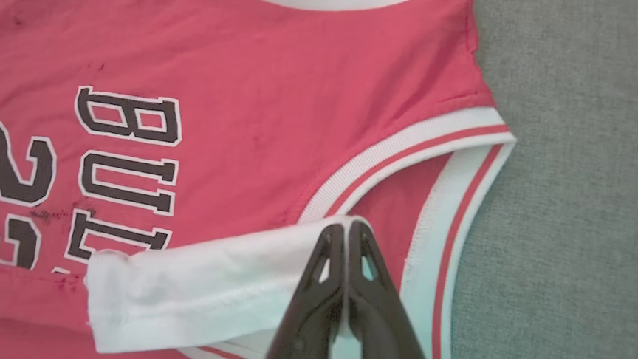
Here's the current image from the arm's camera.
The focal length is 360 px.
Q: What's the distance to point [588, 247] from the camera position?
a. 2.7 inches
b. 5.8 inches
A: b
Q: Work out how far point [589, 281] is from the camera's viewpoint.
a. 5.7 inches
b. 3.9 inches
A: a
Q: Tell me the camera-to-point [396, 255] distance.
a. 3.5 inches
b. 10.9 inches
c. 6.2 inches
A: c
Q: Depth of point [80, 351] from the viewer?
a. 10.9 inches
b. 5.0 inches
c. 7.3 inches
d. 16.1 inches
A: c
